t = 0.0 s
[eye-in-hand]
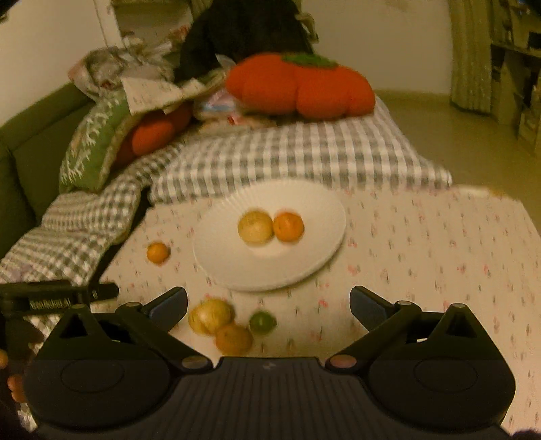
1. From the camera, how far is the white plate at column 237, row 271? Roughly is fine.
27 centimetres
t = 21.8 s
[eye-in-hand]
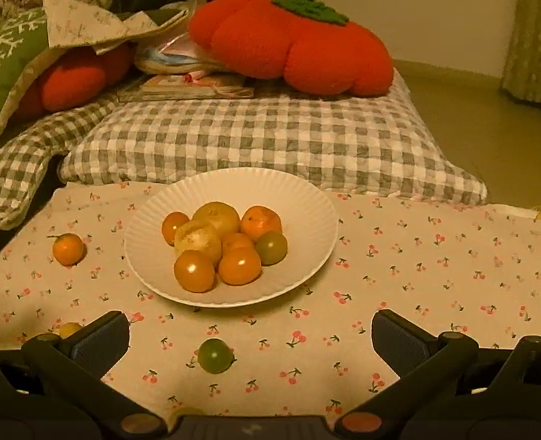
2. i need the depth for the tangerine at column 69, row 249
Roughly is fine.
32 centimetres
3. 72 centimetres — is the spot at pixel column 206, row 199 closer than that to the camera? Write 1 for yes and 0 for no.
1
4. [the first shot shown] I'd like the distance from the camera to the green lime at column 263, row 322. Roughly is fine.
22 centimetres
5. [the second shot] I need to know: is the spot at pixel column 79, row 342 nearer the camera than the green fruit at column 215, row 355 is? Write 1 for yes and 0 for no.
1
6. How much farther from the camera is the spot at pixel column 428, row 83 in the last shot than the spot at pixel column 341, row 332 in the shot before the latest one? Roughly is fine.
165 centimetres
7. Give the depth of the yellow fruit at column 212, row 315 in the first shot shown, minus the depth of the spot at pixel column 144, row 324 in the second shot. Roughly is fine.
-6 centimetres
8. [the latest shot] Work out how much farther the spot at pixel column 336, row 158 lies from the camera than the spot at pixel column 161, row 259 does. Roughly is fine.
10 centimetres
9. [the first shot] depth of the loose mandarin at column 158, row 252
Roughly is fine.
33 centimetres
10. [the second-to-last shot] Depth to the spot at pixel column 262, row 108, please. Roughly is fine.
43 centimetres
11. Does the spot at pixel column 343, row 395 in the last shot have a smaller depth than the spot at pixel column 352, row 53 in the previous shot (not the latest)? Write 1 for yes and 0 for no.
1
